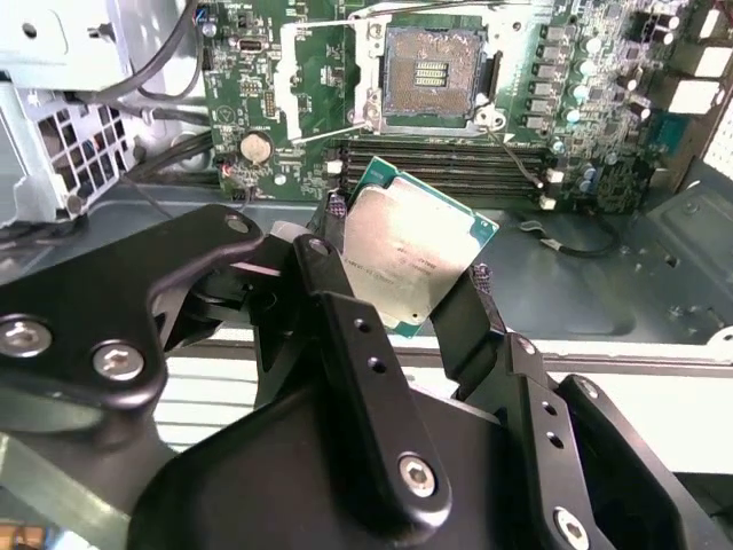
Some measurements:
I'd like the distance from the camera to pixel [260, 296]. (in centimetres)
11.0 centimetres from the camera.
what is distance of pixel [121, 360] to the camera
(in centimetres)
Roughly 6.3 centimetres.
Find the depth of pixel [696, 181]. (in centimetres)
Looks like 27.1 centimetres.
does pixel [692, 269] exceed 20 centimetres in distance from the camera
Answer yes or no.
yes
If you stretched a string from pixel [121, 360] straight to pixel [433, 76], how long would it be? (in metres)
About 0.264 metres.
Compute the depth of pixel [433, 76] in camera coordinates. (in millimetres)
The camera is 278 millimetres from pixel [433, 76].
